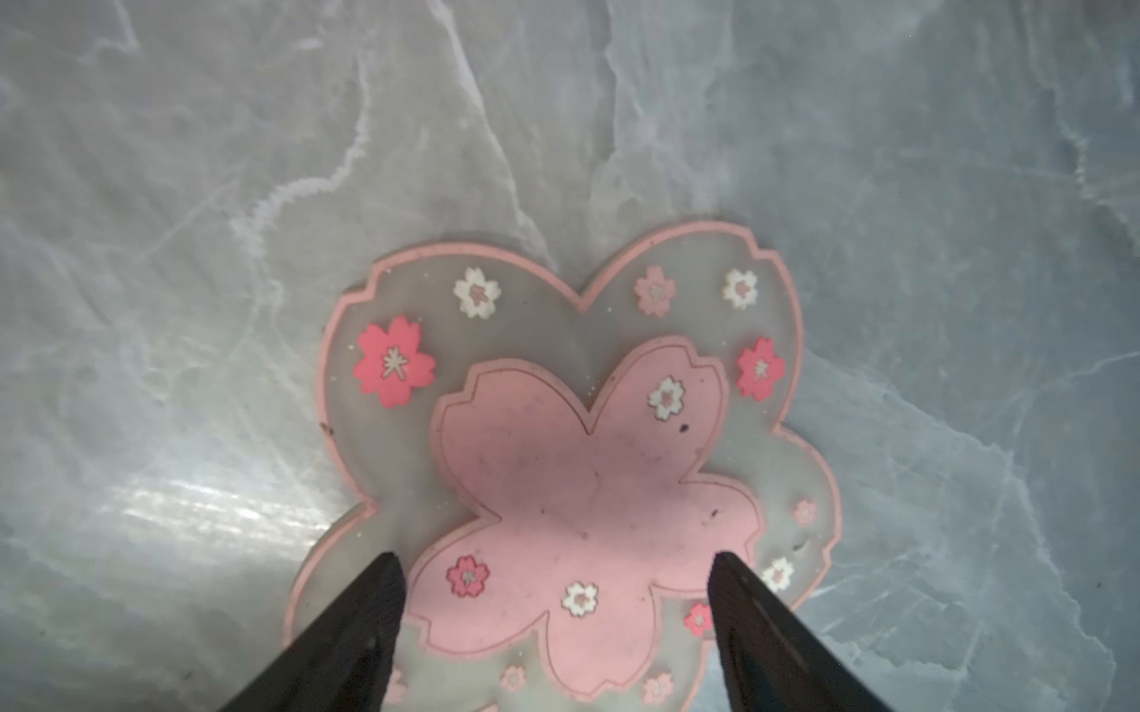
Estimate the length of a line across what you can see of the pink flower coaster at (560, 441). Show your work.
Real span ≈ 13.4 cm
Edges: (340, 467), (825, 465)
Apparent span = √((825 − 340)² + (467 − 465)²) = 485 px
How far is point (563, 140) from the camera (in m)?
0.088
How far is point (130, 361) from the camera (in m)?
0.079
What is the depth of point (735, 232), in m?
0.101
